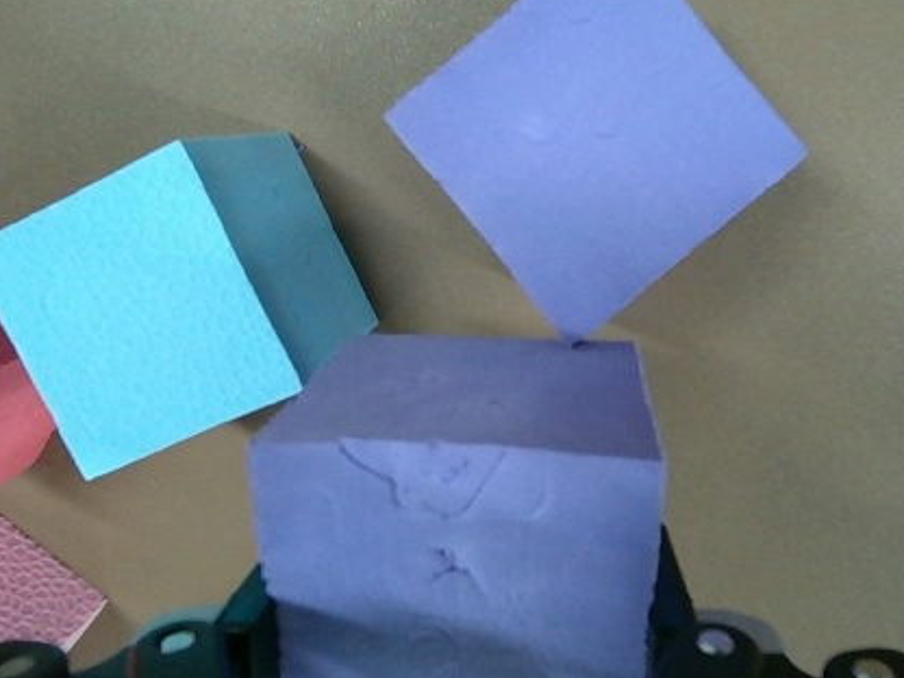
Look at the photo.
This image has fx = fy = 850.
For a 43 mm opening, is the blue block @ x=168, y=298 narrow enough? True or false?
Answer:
False.
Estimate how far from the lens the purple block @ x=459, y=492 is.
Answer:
119 mm.
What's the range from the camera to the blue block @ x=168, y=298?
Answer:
182 mm.
